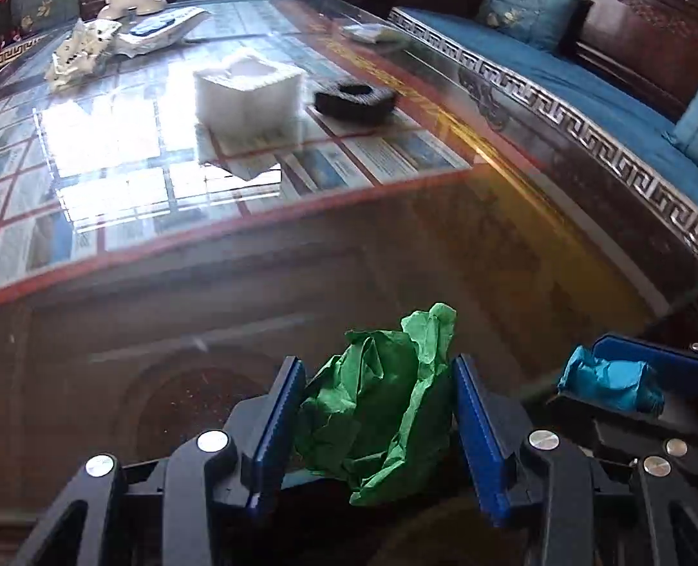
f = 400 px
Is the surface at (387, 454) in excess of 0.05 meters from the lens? Yes.
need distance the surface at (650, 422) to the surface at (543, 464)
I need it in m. 0.053
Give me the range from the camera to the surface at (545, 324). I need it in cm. 22.1
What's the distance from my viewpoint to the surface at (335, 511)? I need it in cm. 14.5
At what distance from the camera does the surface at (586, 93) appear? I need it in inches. 36.7
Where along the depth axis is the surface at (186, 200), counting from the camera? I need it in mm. 265
